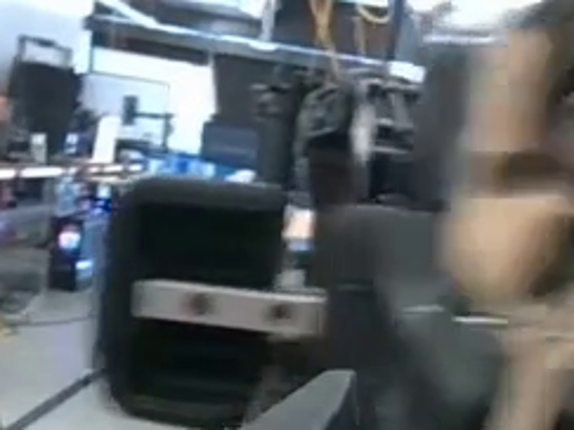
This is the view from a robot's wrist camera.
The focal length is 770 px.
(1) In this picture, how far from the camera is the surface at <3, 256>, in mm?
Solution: Roughly 5199 mm
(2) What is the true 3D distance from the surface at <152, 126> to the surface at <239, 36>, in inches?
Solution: Roughly 34.7 in
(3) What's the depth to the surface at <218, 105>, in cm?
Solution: Roughly 567.8 cm
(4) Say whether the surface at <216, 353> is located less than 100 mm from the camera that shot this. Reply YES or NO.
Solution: NO
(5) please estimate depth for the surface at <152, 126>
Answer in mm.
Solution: Roughly 5717 mm
